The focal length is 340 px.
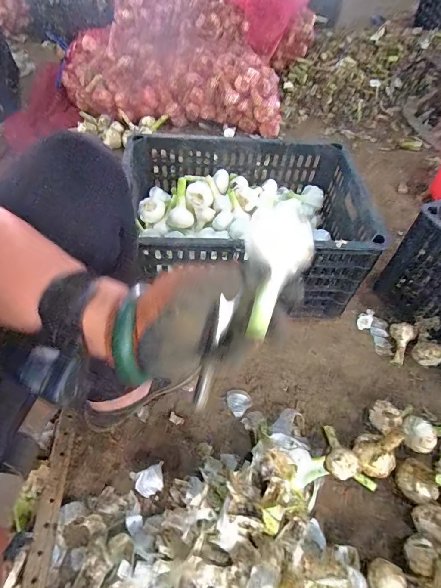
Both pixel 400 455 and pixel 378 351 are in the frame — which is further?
pixel 378 351

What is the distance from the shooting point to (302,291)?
65.4 cm

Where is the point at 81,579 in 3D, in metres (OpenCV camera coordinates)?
(-0.187, 0.384, 0.450)

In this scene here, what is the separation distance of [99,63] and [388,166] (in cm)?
97.6

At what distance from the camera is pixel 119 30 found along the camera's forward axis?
110.4 cm

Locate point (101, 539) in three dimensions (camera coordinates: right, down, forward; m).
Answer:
(-0.166, 0.344, 0.470)

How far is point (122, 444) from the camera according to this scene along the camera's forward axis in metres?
0.56

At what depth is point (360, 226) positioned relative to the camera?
60.2 cm

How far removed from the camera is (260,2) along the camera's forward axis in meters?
1.14

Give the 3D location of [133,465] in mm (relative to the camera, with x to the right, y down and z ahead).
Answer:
(-142, 279, 547)

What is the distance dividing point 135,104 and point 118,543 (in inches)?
44.79

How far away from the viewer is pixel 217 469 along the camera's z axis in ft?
1.74

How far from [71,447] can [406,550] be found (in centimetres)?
51.6

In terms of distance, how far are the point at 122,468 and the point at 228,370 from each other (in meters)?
0.24

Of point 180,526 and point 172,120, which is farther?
point 172,120

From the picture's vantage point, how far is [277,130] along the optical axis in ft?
3.48

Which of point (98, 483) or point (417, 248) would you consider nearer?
point (98, 483)

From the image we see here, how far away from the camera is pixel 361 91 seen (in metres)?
1.13

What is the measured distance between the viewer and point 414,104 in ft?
3.83

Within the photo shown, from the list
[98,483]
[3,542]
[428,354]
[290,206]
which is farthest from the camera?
[290,206]

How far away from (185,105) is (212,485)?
1.02 meters

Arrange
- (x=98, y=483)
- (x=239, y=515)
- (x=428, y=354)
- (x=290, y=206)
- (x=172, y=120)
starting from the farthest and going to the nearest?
1. (x=172, y=120)
2. (x=290, y=206)
3. (x=428, y=354)
4. (x=98, y=483)
5. (x=239, y=515)

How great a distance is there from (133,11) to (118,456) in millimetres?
1296
